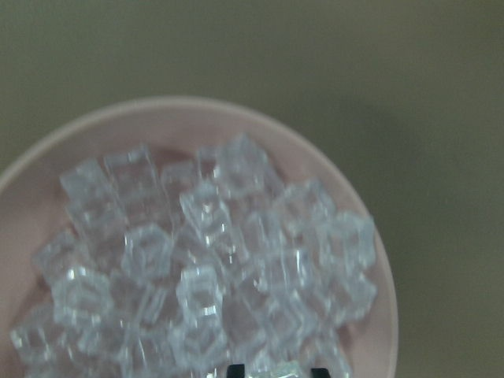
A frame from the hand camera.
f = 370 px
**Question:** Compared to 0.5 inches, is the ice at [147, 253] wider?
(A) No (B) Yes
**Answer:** B

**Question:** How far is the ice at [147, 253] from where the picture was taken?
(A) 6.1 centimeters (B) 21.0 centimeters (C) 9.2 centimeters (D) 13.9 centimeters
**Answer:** B

